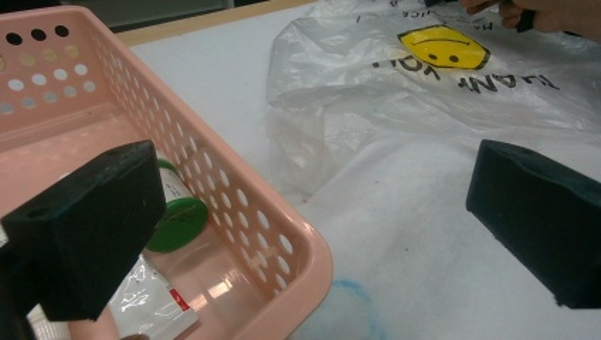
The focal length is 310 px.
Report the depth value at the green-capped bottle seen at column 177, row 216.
17.3 centimeters.
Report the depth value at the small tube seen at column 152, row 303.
15.8 centimeters.
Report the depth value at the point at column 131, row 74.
19.7 centimeters.
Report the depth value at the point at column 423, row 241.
20.4 centimeters.
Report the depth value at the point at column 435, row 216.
21.9 centimeters.
